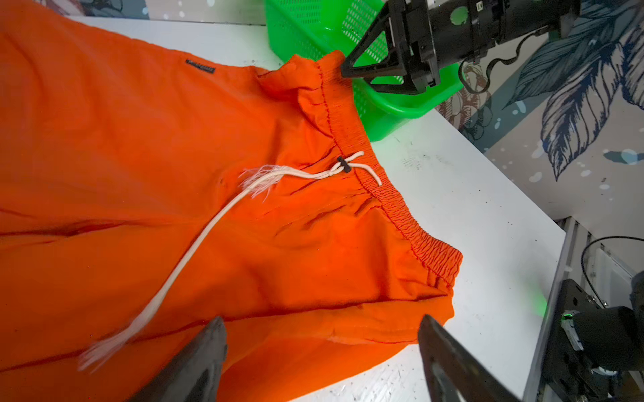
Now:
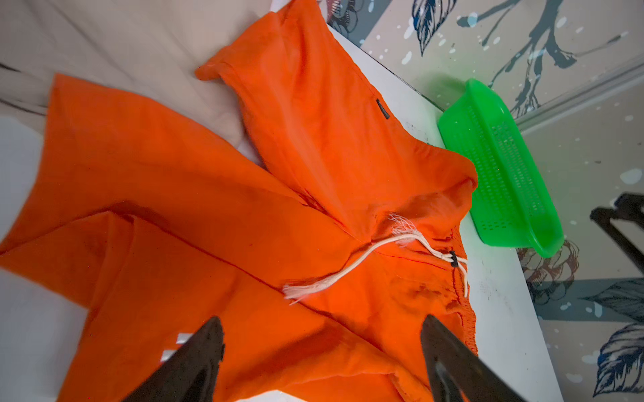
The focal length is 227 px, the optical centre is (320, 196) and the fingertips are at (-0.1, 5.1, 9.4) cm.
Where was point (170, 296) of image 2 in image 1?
out of view
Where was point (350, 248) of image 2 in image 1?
[189, 237]
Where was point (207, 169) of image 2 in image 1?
out of view
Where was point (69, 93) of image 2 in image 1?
out of view
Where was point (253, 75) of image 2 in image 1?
out of view
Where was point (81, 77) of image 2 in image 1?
out of view
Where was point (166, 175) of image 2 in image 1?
out of view
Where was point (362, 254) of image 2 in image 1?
[200, 234]
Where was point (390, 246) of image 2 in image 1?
[250, 203]
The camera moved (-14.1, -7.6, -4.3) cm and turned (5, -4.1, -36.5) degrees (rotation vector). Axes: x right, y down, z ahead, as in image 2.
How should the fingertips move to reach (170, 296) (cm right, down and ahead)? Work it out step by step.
Match in image 1: out of view, so can't triangulate
Depth by eye ~ 15.4 cm
Right of the camera ~ -10.3 cm
Down from the camera ~ 6.4 cm
Offset = (right, down, depth) - fingertips = (-10.3, 6.4, 15.4) - (-0.1, 5.1, 9.4) = (-10.2, 1.3, 6.0) cm
If I closed now, would that point be between the fingertips? no
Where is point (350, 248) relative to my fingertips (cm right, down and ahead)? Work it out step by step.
Match in image 1: (189, 237)
Lens distortion: small
Corrected for the turn = (189, 237) rotated by (-5, 4.1, 36.5) degrees = (204, 176)
Disparity in x = 204 - 350 = -146 px
Pixels from centre = 204 - 320 = -116 px
Depth = (focal length * move right - pixels from centre * move ahead) / disparity = (227 * (-14.1) - (-116) * (-4.3)) / (-146) = (-3200.7 - 498.8) / (-146) = -3699.5 / (-146) = 25.3 cm
Right of the camera ~ 3.3 cm
Down from the camera ~ 5.5 cm
Offset = (right, down, depth) - fingertips = (3.3, 5.5, 25.3) - (-0.1, 5.1, 9.4) = (3.4, 0.4, 15.9) cm
If I closed now, would that point be between the fingertips? no
